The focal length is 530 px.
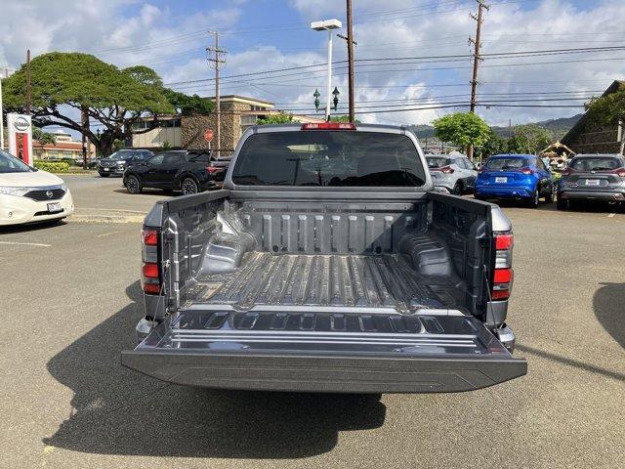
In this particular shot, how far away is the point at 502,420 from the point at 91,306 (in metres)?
4.31

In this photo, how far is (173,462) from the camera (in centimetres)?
296

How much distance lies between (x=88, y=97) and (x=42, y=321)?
151 feet

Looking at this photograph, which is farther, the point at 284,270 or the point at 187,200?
the point at 284,270

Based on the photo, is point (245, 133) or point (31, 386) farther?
point (245, 133)

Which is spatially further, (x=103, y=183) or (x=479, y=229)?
(x=103, y=183)

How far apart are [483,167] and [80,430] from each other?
1585cm

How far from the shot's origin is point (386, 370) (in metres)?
2.50

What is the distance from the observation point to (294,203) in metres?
4.68

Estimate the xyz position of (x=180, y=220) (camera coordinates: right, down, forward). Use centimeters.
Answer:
(-82, -9, 330)

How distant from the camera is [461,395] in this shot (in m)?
3.82

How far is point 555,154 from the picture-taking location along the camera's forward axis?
2276 inches

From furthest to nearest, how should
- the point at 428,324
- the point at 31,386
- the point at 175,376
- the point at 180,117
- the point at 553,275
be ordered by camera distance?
the point at 180,117, the point at 553,275, the point at 31,386, the point at 428,324, the point at 175,376

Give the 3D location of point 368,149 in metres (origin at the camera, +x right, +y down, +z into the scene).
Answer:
(0.50, -0.76, 4.81)

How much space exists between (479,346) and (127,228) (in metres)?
9.88

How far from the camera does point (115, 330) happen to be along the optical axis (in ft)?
16.4

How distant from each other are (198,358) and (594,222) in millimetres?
13433

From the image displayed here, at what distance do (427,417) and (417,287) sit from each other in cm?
85

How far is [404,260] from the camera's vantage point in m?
4.42

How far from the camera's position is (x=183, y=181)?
18562 millimetres

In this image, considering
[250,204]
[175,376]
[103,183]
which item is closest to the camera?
[175,376]

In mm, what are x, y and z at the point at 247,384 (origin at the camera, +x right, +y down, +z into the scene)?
(-308, 710, 2533)

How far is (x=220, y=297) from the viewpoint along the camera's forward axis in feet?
11.1
